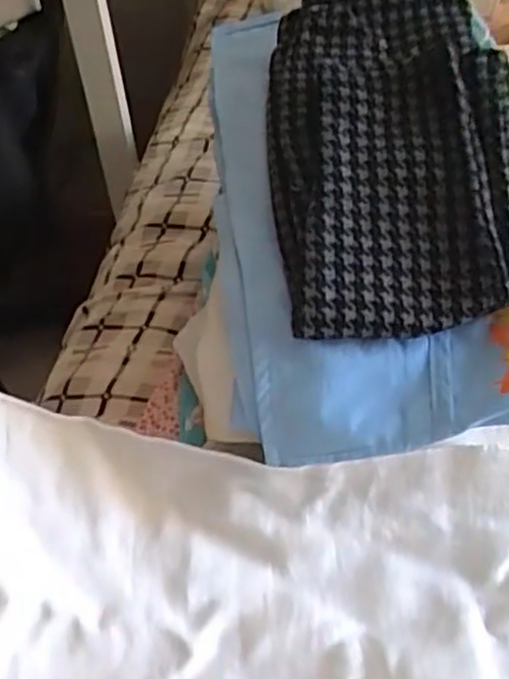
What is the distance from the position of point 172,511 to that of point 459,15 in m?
0.359

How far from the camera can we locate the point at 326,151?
40.1 centimetres

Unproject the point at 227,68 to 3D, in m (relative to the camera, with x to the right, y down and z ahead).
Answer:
(-0.019, -0.193, 0.513)

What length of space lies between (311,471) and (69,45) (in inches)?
23.11

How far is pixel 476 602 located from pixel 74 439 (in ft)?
0.818

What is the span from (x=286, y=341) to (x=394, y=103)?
0.149m

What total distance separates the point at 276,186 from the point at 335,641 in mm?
255

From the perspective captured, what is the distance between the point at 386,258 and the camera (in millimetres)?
383

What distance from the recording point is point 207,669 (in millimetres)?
385

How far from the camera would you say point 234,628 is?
1.319 feet

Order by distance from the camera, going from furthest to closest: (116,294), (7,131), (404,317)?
(7,131), (116,294), (404,317)

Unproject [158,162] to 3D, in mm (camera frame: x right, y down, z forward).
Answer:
(-101, -186, 761)

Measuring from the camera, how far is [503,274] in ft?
1.220

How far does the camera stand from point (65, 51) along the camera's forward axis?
0.778 metres

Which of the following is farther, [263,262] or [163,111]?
[163,111]

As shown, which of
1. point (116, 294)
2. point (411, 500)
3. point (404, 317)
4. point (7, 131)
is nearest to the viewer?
point (404, 317)

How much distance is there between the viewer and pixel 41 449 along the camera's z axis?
0.439 meters

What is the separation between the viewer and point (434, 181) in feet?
1.283

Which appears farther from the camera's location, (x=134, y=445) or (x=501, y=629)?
(x=134, y=445)

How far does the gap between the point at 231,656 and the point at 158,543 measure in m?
0.076

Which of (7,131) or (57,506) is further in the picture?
(7,131)

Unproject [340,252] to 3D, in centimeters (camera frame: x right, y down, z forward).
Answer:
(4.6, -4.6, 38.3)

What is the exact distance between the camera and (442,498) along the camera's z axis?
0.417 metres
